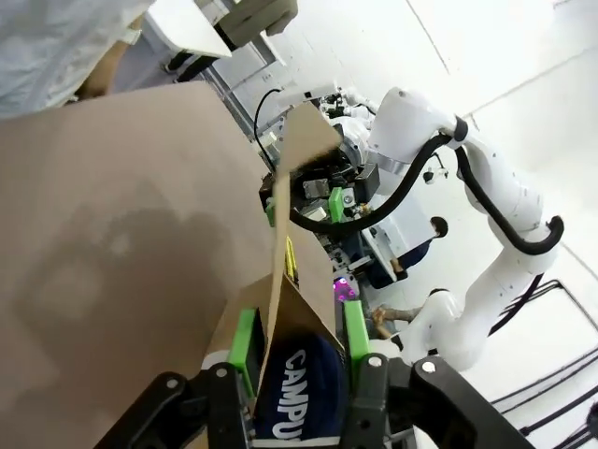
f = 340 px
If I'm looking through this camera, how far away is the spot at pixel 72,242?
0.24 meters.
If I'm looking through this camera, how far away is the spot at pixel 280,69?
3.52 meters.
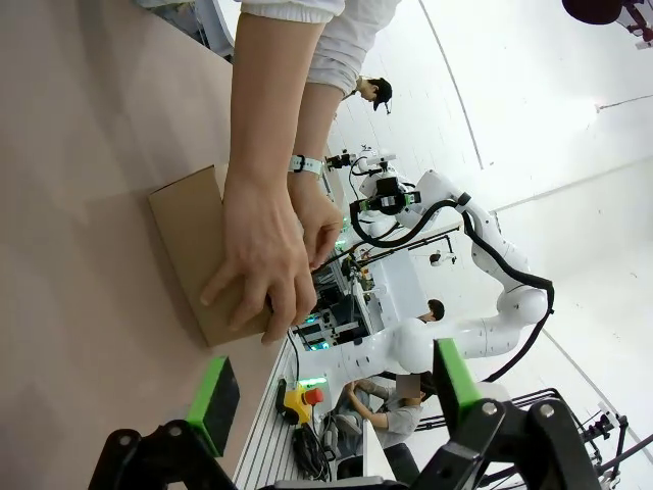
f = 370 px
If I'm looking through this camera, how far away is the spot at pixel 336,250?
2.57 meters.
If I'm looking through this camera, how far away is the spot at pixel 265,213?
0.33 meters.
